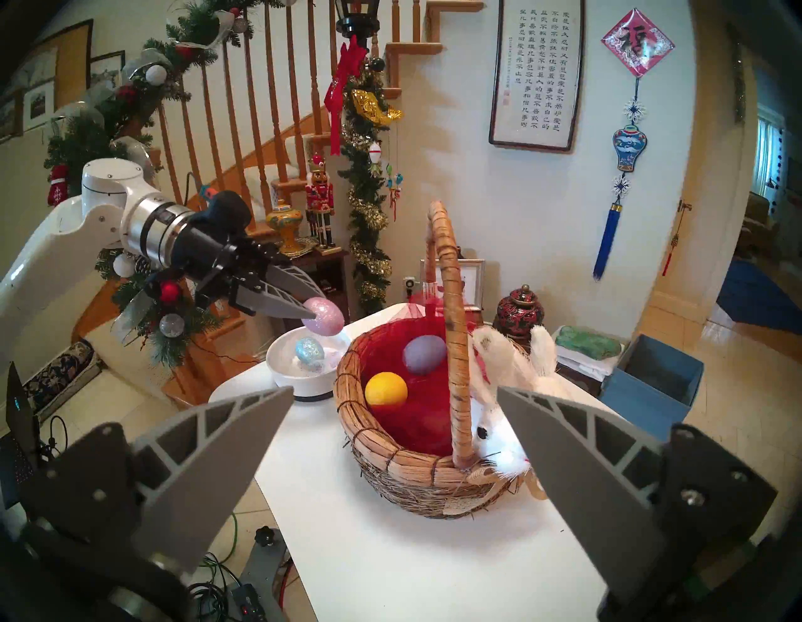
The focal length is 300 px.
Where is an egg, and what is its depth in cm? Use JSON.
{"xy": [385, 389], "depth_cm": 28.5}
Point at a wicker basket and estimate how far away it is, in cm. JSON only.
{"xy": [435, 487], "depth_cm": 22.8}
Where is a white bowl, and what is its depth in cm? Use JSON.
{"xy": [310, 387], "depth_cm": 42.6}
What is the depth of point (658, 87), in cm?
85.8
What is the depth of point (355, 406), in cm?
28.1
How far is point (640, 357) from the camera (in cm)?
131.1
